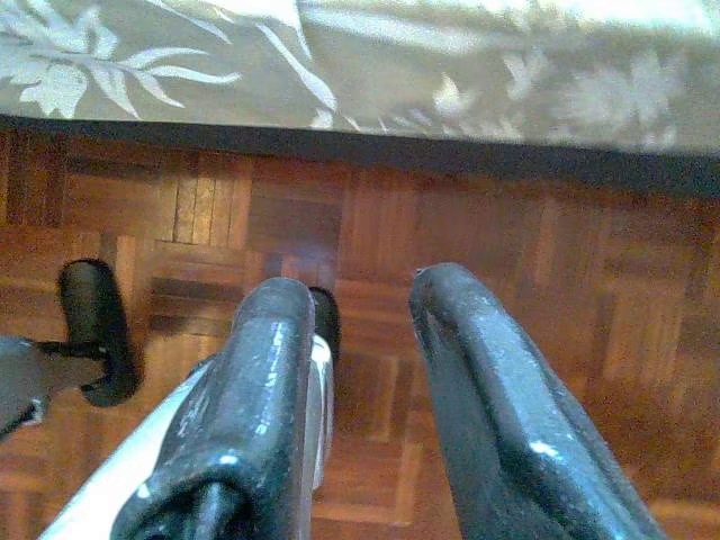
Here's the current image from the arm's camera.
From the camera's viewpoint, the closer of pixel (55,450) and pixel (656,26) is pixel (656,26).
From the camera's viewpoint, the closer of pixel (452,464) and pixel (79,402) is pixel (452,464).
From the camera's viewpoint, the closer of pixel (570,300) and pixel (514,41) is pixel (514,41).
As the crow flies, pixel (656,26) to pixel (122,356) is 70.3 cm.
The distance between the lens and pixel (122,356) is 64.7 cm.
The segment joining pixel (514,41) and pixel (452,464) has a length of 28.3 cm.
